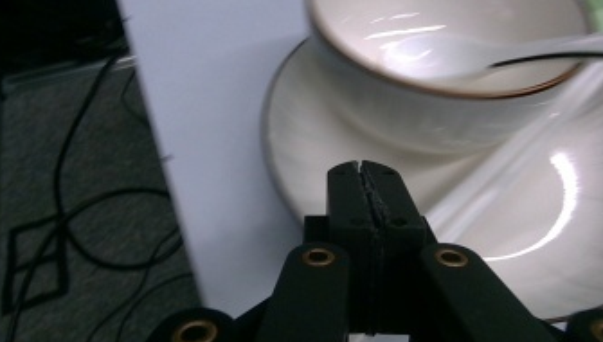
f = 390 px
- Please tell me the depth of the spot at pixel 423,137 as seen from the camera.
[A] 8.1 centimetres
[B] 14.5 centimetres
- [B] 14.5 centimetres
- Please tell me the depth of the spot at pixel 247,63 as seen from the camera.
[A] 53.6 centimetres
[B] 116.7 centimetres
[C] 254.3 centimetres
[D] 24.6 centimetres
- [D] 24.6 centimetres
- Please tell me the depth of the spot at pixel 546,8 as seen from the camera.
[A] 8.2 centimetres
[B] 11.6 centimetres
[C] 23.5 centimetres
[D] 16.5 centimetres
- [D] 16.5 centimetres
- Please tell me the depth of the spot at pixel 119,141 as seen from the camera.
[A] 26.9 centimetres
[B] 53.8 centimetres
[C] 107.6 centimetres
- [C] 107.6 centimetres
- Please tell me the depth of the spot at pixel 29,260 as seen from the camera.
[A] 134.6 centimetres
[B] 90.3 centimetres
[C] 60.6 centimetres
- [B] 90.3 centimetres
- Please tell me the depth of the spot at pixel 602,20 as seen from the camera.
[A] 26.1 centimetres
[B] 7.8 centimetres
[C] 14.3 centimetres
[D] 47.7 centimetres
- [A] 26.1 centimetres
